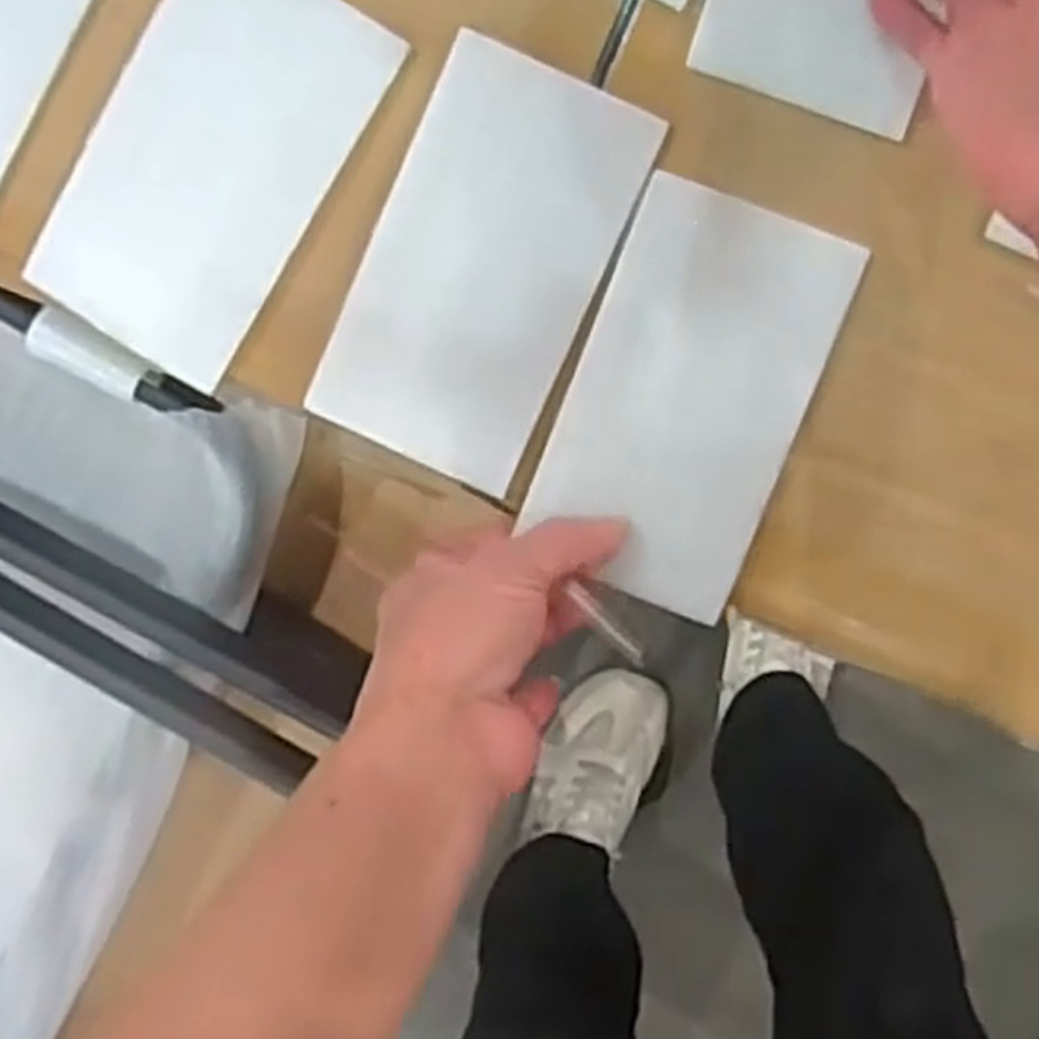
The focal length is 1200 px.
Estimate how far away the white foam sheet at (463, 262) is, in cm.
41.8
